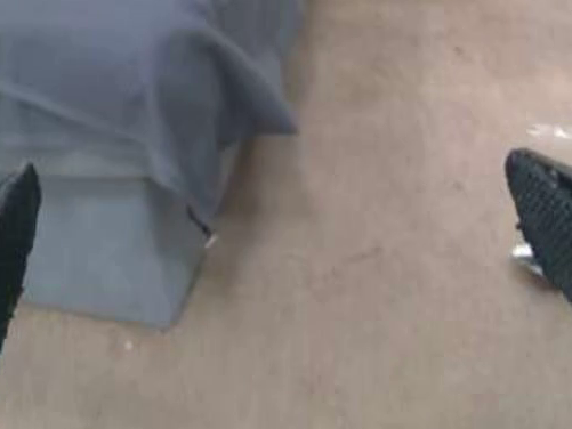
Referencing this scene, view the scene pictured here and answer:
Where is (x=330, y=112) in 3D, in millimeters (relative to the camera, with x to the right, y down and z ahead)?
(69, -122, 889)

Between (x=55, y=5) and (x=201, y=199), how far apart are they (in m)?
0.192

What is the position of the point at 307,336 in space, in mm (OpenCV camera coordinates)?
(22, 99, 627)

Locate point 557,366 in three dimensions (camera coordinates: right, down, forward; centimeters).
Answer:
(27.3, 11.4, 60.7)

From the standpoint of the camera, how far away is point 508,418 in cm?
57.6

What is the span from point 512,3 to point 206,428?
0.849 meters

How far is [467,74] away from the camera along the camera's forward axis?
93.0 centimetres

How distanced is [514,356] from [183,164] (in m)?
0.379

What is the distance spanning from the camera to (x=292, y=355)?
61.0cm

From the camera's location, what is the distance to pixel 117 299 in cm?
62.2

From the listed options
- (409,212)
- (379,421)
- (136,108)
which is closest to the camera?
(136,108)

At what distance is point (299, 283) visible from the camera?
67.1 centimetres

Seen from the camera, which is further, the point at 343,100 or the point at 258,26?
the point at 343,100

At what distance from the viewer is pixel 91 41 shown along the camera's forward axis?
1.476 ft

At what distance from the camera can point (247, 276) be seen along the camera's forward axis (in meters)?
0.680

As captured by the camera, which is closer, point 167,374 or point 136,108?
point 136,108

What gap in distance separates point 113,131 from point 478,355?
412 millimetres

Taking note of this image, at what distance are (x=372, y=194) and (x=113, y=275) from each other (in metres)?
0.349

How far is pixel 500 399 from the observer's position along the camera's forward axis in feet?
1.925

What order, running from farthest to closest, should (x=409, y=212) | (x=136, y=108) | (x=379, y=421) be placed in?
1. (x=409, y=212)
2. (x=379, y=421)
3. (x=136, y=108)

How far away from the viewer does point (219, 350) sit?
2.019ft

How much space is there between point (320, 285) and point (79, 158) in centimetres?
30.7

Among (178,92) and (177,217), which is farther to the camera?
(177,217)
